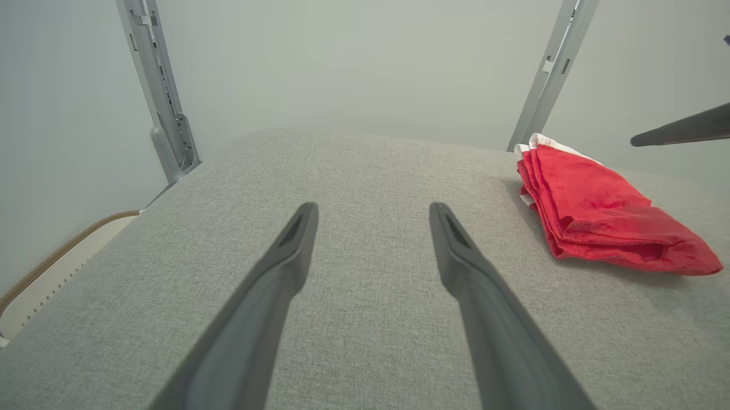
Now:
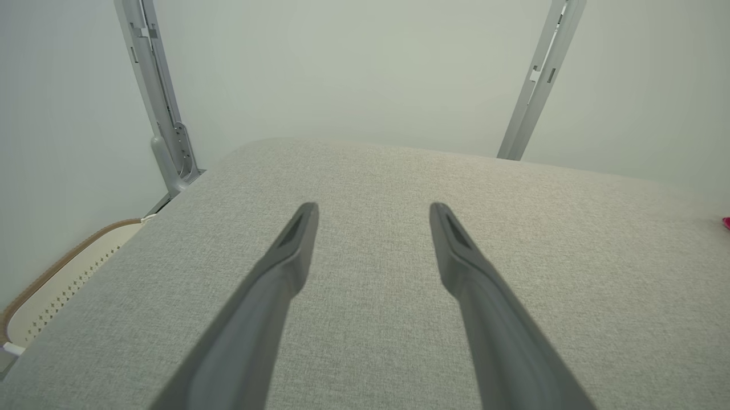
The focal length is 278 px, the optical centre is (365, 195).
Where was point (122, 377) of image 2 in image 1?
[101, 382]
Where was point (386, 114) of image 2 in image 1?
[392, 106]
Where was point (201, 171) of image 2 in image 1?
[200, 162]
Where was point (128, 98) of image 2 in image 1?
[127, 87]
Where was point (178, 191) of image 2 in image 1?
[175, 183]
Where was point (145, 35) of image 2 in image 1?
[145, 23]
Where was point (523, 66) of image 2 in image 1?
[535, 57]
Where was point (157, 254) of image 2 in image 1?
[145, 248]
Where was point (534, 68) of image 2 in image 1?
[547, 58]
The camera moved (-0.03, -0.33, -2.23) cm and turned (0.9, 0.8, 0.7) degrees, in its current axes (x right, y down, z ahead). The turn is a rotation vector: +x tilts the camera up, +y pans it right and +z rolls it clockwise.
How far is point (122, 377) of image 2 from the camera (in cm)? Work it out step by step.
Same point in image 1: (101, 382)
Lens distortion: too large to triangulate
Estimated depth ~ 18.2 cm
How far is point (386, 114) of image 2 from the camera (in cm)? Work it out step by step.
Same point in image 1: (392, 106)
Lens distortion: small
With the camera's turn undone = (392, 106) rotated by (-0.9, -0.8, -0.7) degrees = (387, 111)
Shift in y = 111 - 114 = -3 px, too small to triangulate
Estimated depth ~ 77.9 cm
